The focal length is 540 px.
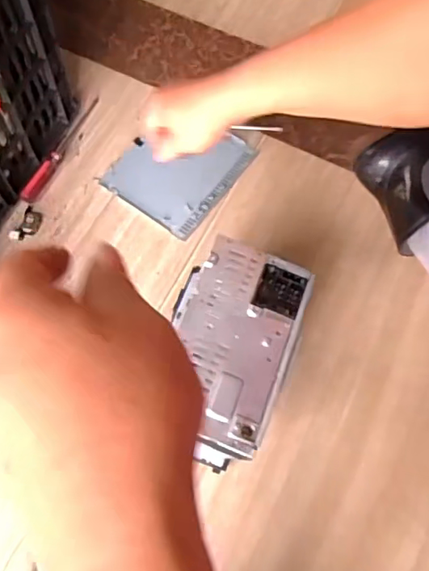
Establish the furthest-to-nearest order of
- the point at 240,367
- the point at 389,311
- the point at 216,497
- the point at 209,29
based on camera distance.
the point at 209,29, the point at 389,311, the point at 216,497, the point at 240,367

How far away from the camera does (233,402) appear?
0.466 metres

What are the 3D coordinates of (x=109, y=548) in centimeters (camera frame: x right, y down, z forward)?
(-2.5, 6.3, 13.0)

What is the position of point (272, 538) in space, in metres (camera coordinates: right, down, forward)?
(0.063, 0.280, 0.614)

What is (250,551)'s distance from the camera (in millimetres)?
604

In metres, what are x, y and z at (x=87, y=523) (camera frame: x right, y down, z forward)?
(-0.031, 0.059, 0.134)

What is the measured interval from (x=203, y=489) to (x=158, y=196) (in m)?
0.384

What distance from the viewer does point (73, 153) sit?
78.0 cm

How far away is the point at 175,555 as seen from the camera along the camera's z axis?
5.23 inches

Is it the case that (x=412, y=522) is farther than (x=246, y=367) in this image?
Yes

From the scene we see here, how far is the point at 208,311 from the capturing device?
48.9 centimetres

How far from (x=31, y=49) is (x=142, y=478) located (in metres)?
0.630

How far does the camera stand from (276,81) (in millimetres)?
423

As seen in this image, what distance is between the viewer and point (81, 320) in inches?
6.63

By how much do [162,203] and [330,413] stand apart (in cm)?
35.1

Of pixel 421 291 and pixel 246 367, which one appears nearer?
pixel 246 367

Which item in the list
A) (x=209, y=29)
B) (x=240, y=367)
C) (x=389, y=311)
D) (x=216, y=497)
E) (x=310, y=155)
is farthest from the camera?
(x=209, y=29)

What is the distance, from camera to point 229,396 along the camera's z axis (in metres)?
0.466

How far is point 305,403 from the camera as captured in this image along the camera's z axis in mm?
663

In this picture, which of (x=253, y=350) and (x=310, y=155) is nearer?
(x=253, y=350)

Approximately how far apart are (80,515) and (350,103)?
1.168 feet

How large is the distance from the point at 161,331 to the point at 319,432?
0.513 metres

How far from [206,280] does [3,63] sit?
359 millimetres
